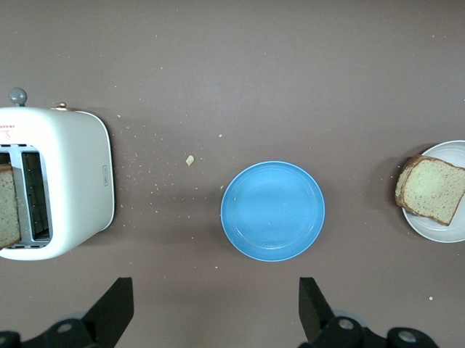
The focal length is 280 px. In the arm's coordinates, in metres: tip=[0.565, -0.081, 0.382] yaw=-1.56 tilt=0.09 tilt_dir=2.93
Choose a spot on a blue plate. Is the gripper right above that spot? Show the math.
Blue plate: at (273, 202)
Spot straight below the gripper: (233, 173)
Gap right in the picture ≈ 0.076 m
Gap up in the picture ≈ -0.058 m
Picture right, in the arm's axes = (cos(yaw), sin(yaw)) = (cos(-1.56), sin(-1.56)) = (0.011, -1.000)
Picture up, in the arm's axes = (-sin(yaw), cos(yaw)) = (1.000, 0.011)
Move = gap right × picture right + gap up × picture up = 0.076 × (0.011, -1.000) + (-0.058) × (1.000, 0.011) = (-0.057, -0.077) m
Goal = tip + move = (0.565, -0.081) + (-0.057, -0.077) = (0.508, -0.158) m
Length of the move = √((-0.057)² + (-0.077)²) = 0.096 m
Lined up (within 0.02 m)? 0.096 ≥ 0.02, so no
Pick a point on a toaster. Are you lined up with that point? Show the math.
Toaster: at (57, 148)
Spot straight below the gripper: (233, 173)
Gap right in the picture ≈ -0.238 m
Gap up in the picture ≈ 0.066 m
Picture right, in the arm's axes = (cos(yaw), sin(yaw)) = (cos(-1.56), sin(-1.56)) = (0.011, -1.000)
Picture up, in the arm's axes = (-sin(yaw), cos(yaw)) = (1.000, 0.011)
Move = gap right × picture right + gap up × picture up = -0.238 × (0.011, -1.000) + 0.066 × (1.000, 0.011) = (0.063, 0.239) m
Goal = tip + move = (0.565, -0.081) + (0.063, 0.239) = (0.628, 0.158) m
Length of the move = √(0.063² + 0.239²) = 0.247 m
Lined up (within 0.02 m)? 0.247 ≥ 0.02, so no
